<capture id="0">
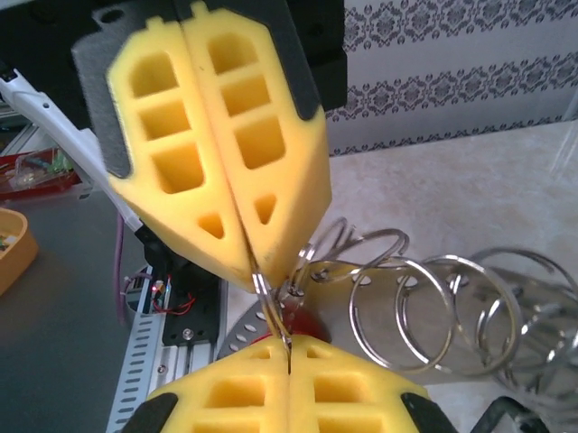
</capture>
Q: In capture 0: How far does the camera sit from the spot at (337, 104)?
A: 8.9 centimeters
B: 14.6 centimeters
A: B
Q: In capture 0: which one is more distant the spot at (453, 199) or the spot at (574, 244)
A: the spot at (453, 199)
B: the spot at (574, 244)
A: A
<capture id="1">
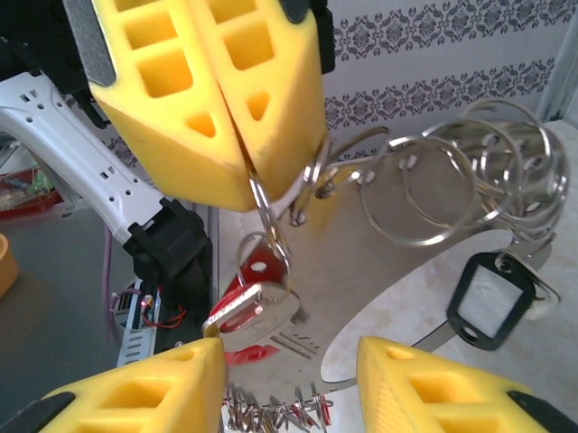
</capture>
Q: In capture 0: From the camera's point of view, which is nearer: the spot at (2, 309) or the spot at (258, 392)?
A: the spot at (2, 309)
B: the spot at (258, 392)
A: B
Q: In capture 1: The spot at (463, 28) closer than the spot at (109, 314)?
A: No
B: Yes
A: A
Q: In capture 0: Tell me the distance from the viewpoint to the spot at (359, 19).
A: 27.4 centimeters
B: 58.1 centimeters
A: B
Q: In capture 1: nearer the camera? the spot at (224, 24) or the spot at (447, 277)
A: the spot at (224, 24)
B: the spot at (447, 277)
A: A
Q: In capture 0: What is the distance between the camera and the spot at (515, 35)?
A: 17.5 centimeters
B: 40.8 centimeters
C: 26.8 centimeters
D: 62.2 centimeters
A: D
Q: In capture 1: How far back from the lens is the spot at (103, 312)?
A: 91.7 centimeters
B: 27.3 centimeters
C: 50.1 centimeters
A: C
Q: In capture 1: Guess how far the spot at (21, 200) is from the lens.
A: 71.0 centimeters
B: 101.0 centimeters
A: A
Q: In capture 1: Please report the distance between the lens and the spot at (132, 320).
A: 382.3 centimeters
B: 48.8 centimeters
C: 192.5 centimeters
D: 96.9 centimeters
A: B
